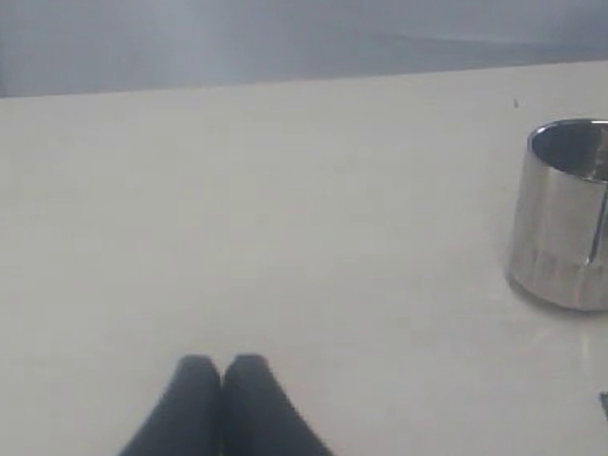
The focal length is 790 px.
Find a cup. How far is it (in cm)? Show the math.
Pixel: (561, 264)
Opposite edges: (575, 309), (606, 121)
Size in pixels = sqrt((606 - 575)^2 + (309 - 121)^2) = 191 px
True size: about 9.9 cm
Distance from the camera = focal length * true size / size in pixels = 790 * 9.9 / 191 = 40.9 cm
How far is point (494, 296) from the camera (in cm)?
42.5
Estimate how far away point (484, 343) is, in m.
0.394
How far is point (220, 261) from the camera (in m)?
0.468
